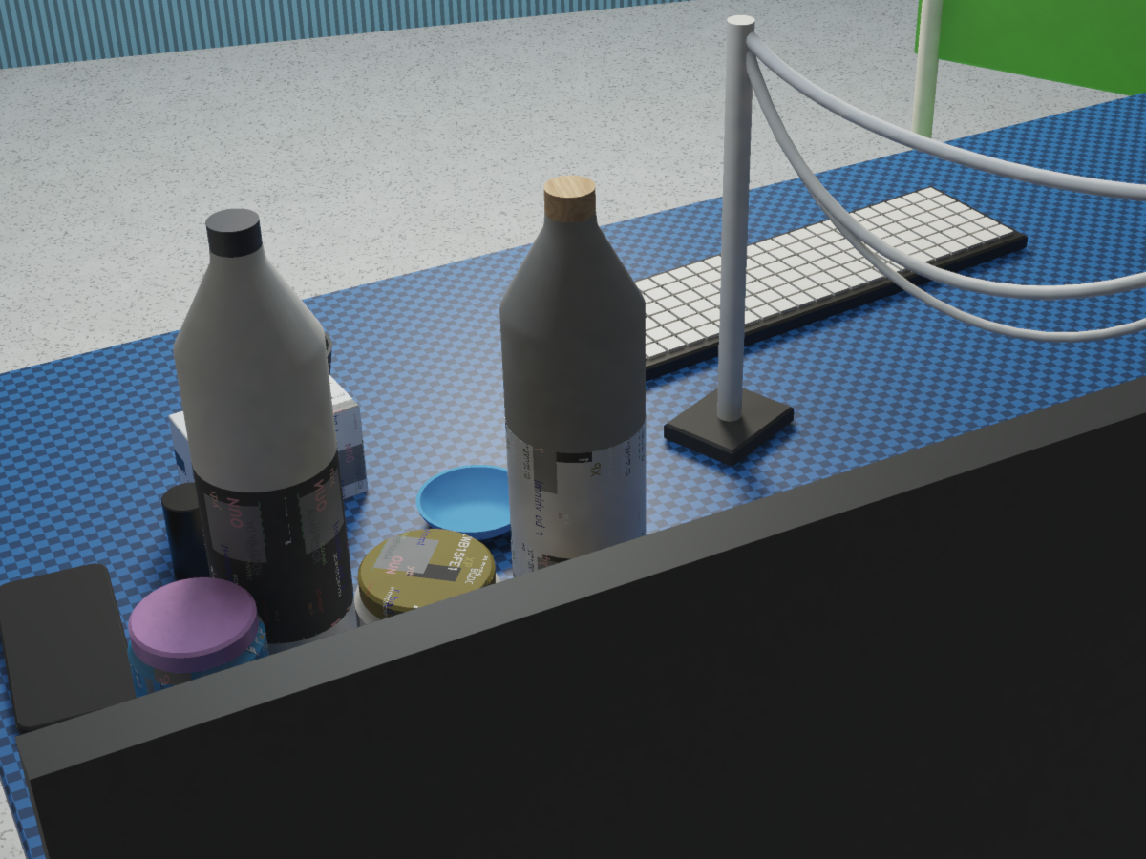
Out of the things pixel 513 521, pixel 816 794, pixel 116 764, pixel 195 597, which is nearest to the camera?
pixel 116 764

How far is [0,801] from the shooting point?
216.5cm

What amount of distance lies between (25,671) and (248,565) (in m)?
0.183

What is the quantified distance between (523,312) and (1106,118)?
1.036 metres

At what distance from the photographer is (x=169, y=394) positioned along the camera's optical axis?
1449 mm

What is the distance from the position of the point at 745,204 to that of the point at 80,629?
54.1 centimetres

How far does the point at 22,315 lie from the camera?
10.442 ft

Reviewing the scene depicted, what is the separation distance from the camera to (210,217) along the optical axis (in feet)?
3.324

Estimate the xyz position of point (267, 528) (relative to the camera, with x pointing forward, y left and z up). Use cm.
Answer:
(107.2, 18.2, -5.9)

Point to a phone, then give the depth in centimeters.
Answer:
[63,646], 117.2 centimeters

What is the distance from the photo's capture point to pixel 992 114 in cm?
383.5

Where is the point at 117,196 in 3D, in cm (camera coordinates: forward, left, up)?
(358.9, 90.9, 46.6)

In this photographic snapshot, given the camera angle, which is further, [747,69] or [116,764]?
[747,69]

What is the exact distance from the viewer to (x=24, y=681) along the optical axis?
1143 millimetres

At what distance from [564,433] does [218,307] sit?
217mm

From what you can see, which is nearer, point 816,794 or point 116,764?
point 116,764

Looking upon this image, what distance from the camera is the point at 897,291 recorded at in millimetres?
1560

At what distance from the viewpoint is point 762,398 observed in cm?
139.6
